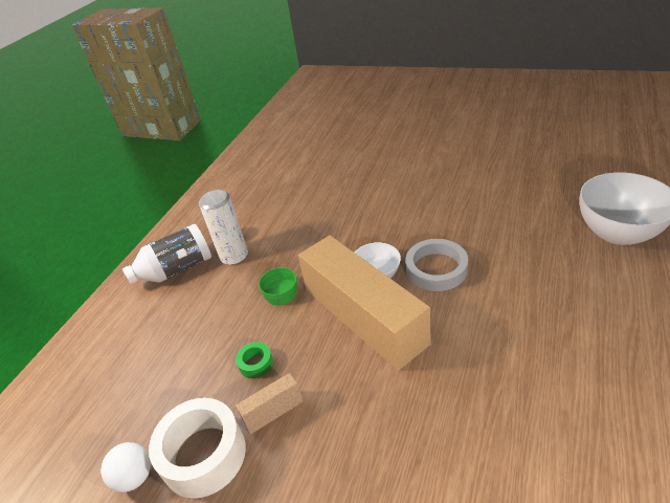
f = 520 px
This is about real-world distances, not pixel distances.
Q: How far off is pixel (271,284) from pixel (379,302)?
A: 24 cm
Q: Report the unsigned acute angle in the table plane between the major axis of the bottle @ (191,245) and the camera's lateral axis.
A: 32 degrees
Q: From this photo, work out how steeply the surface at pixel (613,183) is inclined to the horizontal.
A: 77 degrees
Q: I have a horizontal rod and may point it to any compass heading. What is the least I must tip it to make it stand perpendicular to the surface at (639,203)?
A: 33 degrees
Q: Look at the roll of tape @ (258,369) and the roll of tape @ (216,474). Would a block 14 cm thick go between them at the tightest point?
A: Nope
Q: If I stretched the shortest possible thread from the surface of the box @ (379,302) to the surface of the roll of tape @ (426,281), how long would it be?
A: 7 cm
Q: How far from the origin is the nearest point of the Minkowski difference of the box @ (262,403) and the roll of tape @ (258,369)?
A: 5 cm
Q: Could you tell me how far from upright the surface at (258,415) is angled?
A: 0 degrees
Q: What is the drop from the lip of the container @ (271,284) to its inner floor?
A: 2 cm
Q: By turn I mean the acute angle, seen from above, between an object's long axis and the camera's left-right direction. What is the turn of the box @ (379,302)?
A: 51 degrees
